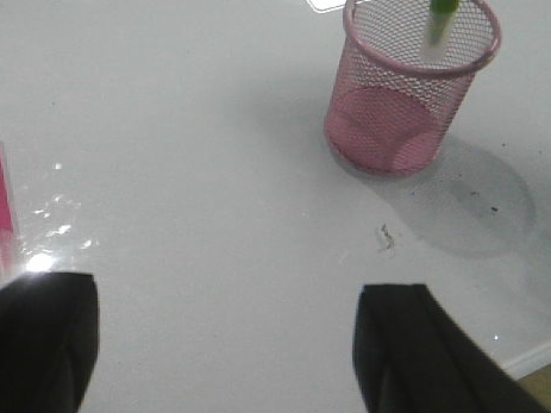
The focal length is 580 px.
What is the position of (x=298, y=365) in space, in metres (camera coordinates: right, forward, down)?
(0.012, 0.324, 0.087)

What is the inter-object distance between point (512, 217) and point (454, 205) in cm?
3.6

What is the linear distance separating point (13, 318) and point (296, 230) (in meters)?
0.282

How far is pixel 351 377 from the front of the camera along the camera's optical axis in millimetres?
324

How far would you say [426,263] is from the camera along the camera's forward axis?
1.199ft

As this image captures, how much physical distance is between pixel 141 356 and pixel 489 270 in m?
0.212

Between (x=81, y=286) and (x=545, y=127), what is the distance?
40.6 centimetres

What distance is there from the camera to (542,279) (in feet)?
1.204

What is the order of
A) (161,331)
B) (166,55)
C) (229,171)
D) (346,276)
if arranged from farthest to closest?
1. (166,55)
2. (229,171)
3. (346,276)
4. (161,331)

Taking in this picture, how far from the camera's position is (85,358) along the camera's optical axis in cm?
10.5

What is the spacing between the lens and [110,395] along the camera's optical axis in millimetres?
306

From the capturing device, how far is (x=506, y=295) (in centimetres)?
35.9

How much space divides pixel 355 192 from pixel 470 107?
4.76 inches

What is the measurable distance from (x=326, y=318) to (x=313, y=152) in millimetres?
120

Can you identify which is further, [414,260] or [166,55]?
[166,55]

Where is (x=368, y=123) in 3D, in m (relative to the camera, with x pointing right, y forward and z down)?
(0.057, 0.364, -0.052)

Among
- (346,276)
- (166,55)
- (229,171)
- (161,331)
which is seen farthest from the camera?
(166,55)

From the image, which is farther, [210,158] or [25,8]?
[25,8]

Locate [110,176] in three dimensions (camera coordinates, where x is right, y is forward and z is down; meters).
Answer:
(-0.110, 0.380, -0.020)

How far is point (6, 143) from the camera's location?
38.9cm

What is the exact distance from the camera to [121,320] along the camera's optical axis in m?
0.328

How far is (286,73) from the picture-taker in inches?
17.53
